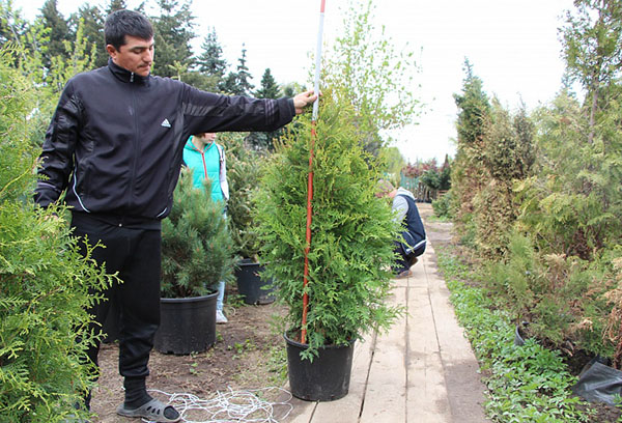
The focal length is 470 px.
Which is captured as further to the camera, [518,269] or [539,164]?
[539,164]

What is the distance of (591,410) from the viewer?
2.77m

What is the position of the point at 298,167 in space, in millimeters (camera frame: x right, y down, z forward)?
(-82, -279, 2975)

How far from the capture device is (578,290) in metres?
3.26

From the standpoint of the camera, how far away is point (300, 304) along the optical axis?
3029 mm

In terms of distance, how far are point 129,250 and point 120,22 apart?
1.17 m

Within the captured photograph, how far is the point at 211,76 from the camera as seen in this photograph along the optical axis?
29500 millimetres

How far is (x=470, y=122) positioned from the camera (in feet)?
30.8

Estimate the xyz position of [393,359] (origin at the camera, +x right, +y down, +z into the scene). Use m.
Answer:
(0.65, 1.16, 3.69)

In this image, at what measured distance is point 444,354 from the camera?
3.82m

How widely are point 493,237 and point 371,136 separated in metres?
2.74

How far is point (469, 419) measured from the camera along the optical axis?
9.02ft

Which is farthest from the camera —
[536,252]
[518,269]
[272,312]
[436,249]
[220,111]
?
[436,249]

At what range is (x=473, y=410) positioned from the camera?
9.43ft

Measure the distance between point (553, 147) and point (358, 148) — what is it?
244 centimetres

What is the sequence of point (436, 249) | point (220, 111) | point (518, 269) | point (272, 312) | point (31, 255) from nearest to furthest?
point (31, 255) → point (220, 111) → point (518, 269) → point (272, 312) → point (436, 249)

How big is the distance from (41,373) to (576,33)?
487 cm

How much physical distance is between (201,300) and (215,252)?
40cm

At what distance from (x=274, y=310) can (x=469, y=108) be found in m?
6.29

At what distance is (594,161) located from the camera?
3.95 metres

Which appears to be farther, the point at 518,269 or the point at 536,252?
the point at 536,252

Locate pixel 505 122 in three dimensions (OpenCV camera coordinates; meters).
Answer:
(2.66, -1.21, 6.42)

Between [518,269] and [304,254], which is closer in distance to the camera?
[304,254]
